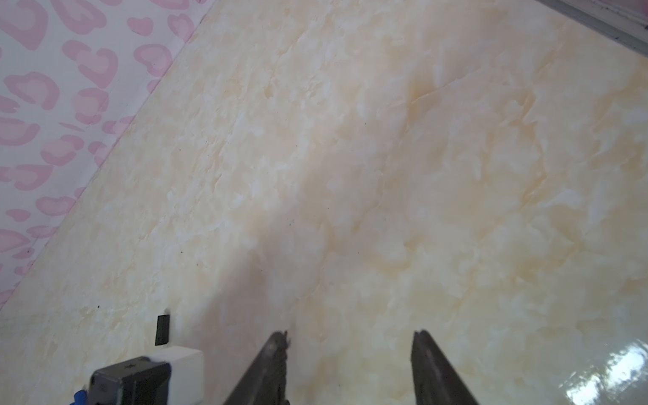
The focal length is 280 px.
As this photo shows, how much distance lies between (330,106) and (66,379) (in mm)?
611

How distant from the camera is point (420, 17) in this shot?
28.3cm

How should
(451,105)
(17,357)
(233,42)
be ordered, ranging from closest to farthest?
(451,105) < (233,42) < (17,357)

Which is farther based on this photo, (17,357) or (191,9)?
(17,357)

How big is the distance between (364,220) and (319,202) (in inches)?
2.27

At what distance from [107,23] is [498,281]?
65.0 cm

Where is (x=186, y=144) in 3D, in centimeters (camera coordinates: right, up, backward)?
(-21.5, 8.7, -46.5)

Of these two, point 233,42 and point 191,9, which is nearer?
point 233,42

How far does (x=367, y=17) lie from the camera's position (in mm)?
318

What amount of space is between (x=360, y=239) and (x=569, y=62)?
0.225 meters

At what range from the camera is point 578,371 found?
0.183 m

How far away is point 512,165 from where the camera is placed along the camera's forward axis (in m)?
0.220

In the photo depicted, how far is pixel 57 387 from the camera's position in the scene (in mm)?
539

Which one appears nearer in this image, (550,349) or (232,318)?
(550,349)

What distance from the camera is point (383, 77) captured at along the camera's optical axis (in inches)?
11.62

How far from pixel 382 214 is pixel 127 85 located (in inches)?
22.14

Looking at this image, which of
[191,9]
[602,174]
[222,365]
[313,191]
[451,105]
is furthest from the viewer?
[191,9]

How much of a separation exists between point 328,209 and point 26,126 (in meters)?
0.584

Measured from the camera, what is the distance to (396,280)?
257 millimetres

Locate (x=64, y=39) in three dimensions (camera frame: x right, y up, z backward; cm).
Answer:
(-40.9, 24.4, -47.4)

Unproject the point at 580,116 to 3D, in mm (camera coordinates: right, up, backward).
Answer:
(197, 62, -199)

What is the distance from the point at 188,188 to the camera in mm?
442

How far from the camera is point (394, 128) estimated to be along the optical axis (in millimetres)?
280
